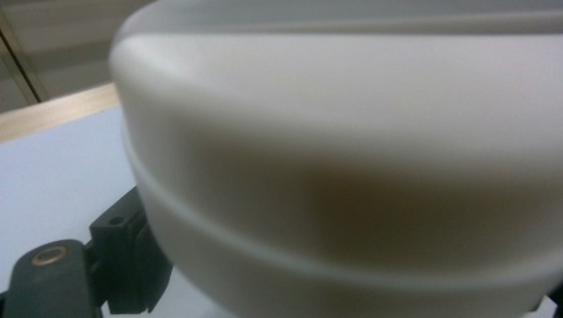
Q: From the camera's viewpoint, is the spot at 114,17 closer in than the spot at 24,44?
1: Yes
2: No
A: 2
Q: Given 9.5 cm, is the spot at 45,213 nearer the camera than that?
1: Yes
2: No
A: 2
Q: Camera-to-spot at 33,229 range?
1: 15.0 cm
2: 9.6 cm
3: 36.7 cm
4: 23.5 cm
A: 1
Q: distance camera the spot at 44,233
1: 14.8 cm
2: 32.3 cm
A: 1
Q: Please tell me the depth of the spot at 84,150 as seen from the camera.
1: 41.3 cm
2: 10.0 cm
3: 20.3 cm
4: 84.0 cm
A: 3
